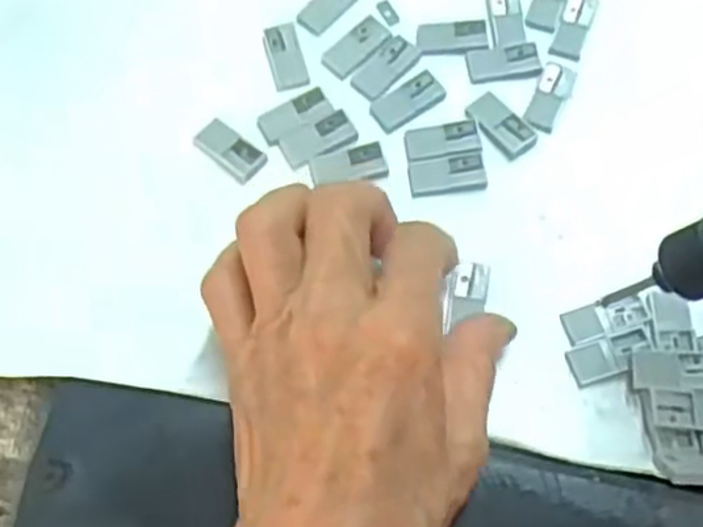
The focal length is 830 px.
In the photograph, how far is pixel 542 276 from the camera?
0.954ft

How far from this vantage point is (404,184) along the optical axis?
30.6 cm

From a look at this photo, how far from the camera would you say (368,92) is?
32.2cm

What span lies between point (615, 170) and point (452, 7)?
0.094 meters

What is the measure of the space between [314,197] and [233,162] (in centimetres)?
7.5

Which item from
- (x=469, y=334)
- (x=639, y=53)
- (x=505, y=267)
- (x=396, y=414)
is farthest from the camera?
(x=639, y=53)

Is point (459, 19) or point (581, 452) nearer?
point (581, 452)

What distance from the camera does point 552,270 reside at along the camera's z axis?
292 millimetres

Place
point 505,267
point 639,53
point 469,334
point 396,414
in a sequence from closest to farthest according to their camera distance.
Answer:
1. point 396,414
2. point 469,334
3. point 505,267
4. point 639,53

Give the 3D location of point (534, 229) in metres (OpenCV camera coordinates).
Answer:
(0.066, -0.012, 0.299)

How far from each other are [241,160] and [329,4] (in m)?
0.079

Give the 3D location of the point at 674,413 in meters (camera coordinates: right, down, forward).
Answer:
(0.102, 0.047, 0.262)

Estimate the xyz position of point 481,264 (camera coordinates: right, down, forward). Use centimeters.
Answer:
(4.6, 0.0, 29.2)

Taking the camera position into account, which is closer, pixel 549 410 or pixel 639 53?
pixel 549 410

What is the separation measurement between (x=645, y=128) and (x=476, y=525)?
0.527 ft

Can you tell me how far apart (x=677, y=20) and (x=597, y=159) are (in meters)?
0.069

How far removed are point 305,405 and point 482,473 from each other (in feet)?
0.231

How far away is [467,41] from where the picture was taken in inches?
13.01

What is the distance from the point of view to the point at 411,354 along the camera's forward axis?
0.693ft

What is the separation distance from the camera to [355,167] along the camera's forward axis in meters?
0.307

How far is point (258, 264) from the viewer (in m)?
0.235

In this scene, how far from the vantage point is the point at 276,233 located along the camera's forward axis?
23.7 centimetres

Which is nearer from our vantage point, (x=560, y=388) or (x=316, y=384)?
(x=316, y=384)
